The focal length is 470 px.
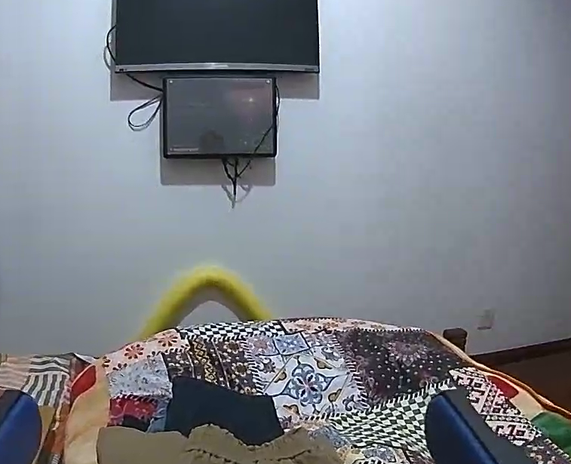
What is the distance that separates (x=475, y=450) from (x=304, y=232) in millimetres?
1691

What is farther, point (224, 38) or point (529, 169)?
point (529, 169)

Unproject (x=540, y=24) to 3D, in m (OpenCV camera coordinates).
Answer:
(1.284, -1.034, 1.887)

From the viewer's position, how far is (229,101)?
5.137ft

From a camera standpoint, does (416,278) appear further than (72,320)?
Yes

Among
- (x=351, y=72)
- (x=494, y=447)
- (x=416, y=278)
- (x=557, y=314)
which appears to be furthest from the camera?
(x=557, y=314)

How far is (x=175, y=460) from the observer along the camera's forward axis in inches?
21.32

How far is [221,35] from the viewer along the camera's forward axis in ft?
5.00

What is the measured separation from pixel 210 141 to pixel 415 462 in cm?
125.6

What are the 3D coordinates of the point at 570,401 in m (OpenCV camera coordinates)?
(1.318, 0.729, 1.716)

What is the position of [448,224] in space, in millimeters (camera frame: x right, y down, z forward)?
(704, -39, 1920)

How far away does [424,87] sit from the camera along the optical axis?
1796 millimetres

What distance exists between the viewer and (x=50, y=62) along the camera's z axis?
1.47 m

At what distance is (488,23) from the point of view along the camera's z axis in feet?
5.98

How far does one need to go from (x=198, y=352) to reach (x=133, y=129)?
0.98m

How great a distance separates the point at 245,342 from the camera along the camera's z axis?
3.212 feet

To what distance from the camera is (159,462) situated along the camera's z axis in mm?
531

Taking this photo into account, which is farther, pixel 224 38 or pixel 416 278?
pixel 416 278

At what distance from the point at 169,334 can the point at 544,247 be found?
192.8 cm

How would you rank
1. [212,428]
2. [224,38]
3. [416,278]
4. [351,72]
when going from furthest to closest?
[416,278], [351,72], [224,38], [212,428]

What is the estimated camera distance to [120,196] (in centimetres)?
160.8

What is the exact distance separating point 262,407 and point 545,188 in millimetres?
1913

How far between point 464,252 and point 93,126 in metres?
1.61
